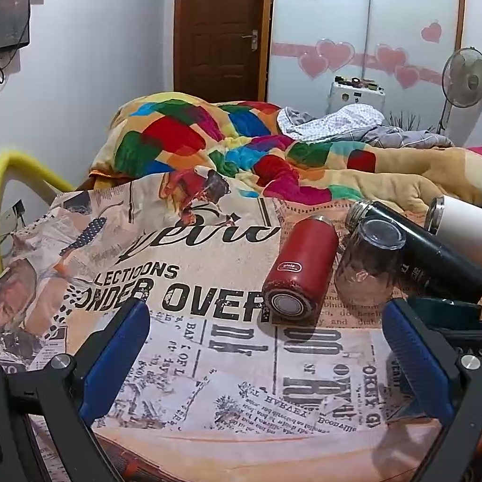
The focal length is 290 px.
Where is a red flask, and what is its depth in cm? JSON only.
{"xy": [295, 287], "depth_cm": 26.8}
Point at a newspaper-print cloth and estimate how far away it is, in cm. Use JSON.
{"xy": [240, 410], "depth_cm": 21.7}
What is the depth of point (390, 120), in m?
2.143
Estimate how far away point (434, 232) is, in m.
0.355
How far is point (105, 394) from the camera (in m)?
0.070
